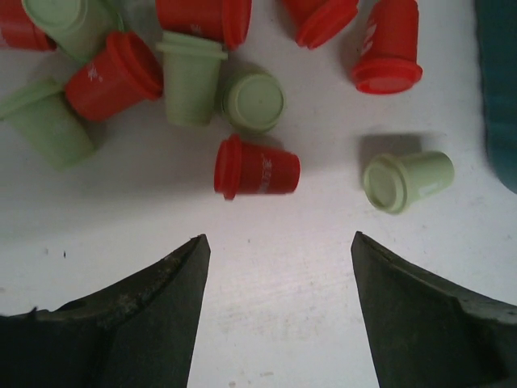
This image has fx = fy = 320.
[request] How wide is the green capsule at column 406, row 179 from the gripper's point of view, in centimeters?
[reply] My estimate is 2.9 centimeters.
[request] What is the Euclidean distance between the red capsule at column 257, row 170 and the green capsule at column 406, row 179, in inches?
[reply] approx 3.2 inches
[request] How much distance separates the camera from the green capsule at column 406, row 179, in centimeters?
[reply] It's 17.0 centimeters away.
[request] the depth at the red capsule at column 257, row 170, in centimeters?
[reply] Its depth is about 16.6 centimeters.
